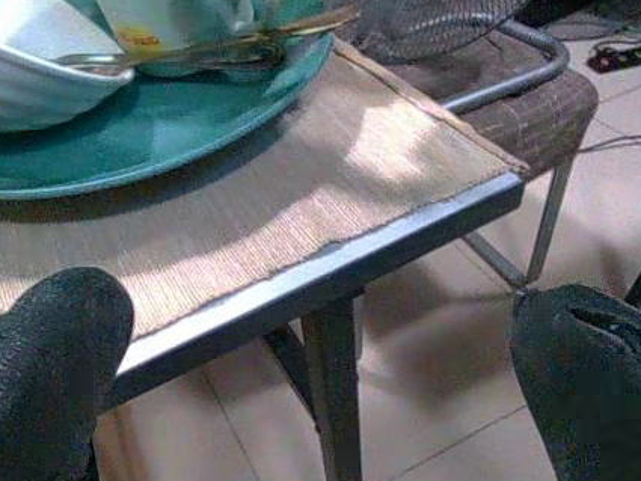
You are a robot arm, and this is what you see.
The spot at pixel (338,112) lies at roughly 30 cm from the camera.
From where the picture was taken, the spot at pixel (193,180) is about 27 cm away.
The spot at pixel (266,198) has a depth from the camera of 26 cm.
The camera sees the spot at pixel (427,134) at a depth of 29 cm.
